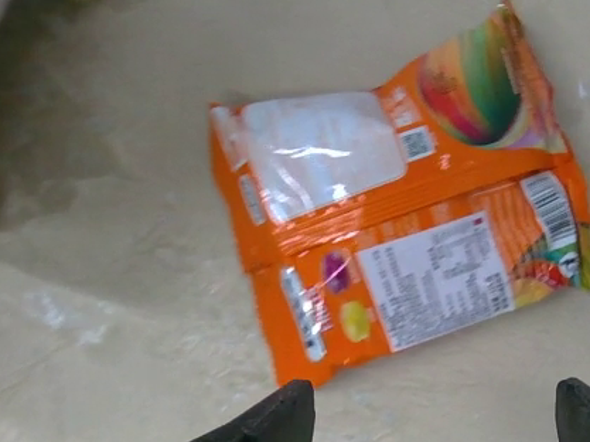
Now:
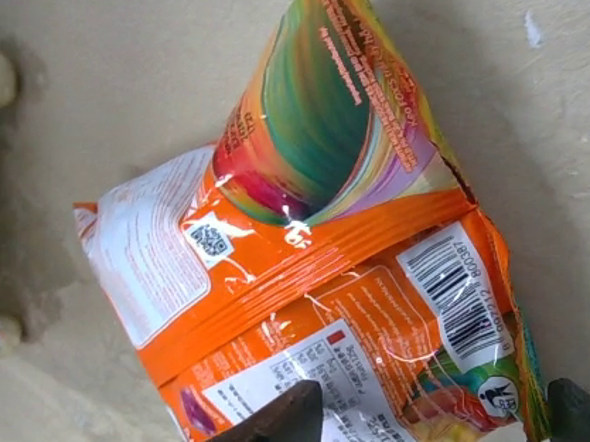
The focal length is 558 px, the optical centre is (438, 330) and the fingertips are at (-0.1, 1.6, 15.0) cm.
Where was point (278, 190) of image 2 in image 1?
[470, 124]
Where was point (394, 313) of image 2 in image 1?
[516, 212]
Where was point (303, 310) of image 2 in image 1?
[463, 201]
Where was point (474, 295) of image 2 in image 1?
[562, 208]
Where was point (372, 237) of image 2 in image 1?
[517, 165]
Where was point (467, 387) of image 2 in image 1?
[550, 260]
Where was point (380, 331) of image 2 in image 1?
[505, 221]
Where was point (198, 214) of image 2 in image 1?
[412, 125]
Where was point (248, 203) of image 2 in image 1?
[449, 127]
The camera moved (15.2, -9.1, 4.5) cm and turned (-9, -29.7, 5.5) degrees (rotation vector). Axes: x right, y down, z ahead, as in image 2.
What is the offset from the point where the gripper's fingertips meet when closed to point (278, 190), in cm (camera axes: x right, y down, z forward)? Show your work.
Match in image 1: (470, 124)
Lens distortion: small
With the camera's turn undone = (470, 124) rotated by (9, 29.7, -5.5) degrees = (785, -55)
Disparity in x = 785 - 278 = 507 px
Pixels from centre = 785 - 438 = 347 px
Depth = (focal length * move right - pixels from centre * move ahead) / disparity = (558 * 15.2 - 347 * 4.5) / 507 = (8481.6 - 1561.5) / 507 = 6920.1 / 507 = 13.6 cm
Right of the camera = (x - centre x) * depth / focal length = (278 - 438) * 13.6 / 558 = -3.9 cm
Down from the camera = (y - centre y) * depth / focal length = (190 - 330) * 13.6 / 558 = -3.4 cm
From the fingertips = (right, down, depth) - fingertips = (-3.9, -3.4, 13.6) - (-0.1, 1.6, 15.0) = (-3.8, -5.0, -1.4) cm
Between the fingers? no
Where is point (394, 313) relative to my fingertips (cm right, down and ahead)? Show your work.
Match in image 1: (516, 212)
Lens distortion: small
With the camera's turn undone = (516, 212) rotated by (9, 29.7, -5.5) degrees = (862, 45)
Disparity in x = 862 - 394 = 468 px
Pixels from centre = 862 - 438 = 424 px
Depth = (focal length * move right - pixels from centre * move ahead) / disparity = (558 * 15.2 - 424 * 4.5) / 468 = (8481.6 - 1908) / 468 = 6573.6 / 468 = 14.0 cm
Right of the camera = (x - centre x) * depth / focal length = (394 - 438) * 14.0 / 558 = -1.1 cm
Down from the camera = (y - centre y) * depth / focal length = (313 - 330) * 14.0 / 558 = -0.4 cm
From the fingertips = (right, down, depth) - fingertips = (-1.1, -0.4, 14.0) - (-0.1, 1.6, 15.0) = (-1.0, -2.0, -1.0) cm
Between the fingers? no
